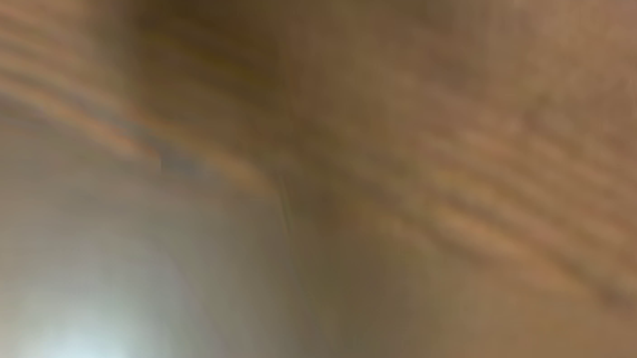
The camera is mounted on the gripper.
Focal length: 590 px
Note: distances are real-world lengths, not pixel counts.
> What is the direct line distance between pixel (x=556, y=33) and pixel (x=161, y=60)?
18.1 cm
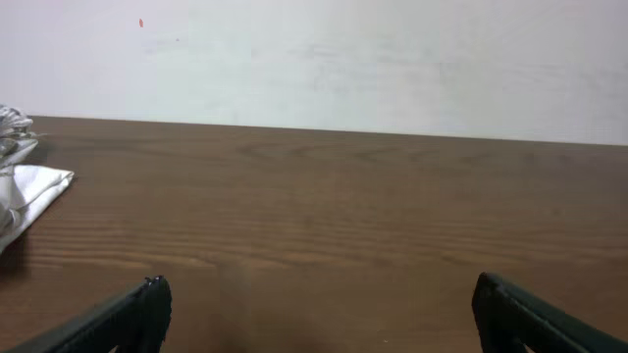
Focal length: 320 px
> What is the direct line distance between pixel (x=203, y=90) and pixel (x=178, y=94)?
4.6 cm
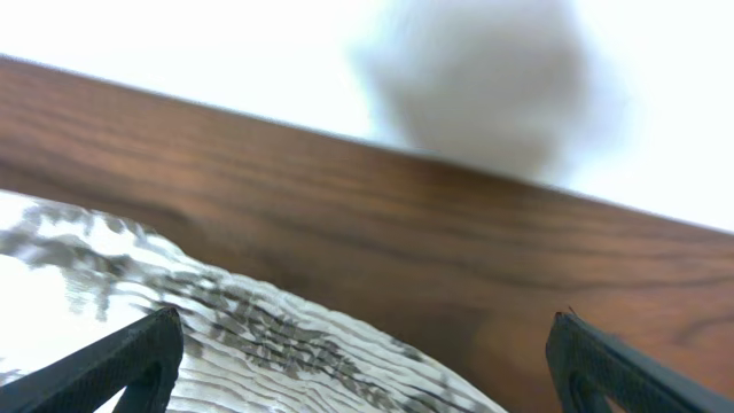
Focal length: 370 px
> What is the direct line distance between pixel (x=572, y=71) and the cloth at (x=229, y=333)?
14.7 cm
